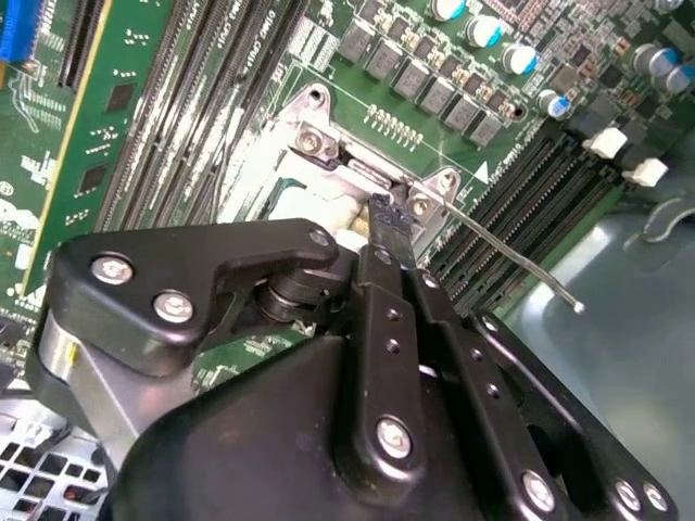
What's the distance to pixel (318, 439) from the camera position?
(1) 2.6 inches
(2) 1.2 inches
(1)
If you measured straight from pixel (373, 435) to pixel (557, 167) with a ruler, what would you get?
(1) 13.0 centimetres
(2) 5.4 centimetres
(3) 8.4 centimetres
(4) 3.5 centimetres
(1)
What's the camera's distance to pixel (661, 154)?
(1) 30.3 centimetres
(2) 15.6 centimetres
(2)
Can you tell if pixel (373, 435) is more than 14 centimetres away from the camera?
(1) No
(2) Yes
(1)
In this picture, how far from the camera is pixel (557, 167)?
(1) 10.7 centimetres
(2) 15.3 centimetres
(2)
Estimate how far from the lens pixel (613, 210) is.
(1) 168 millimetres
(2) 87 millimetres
(1)
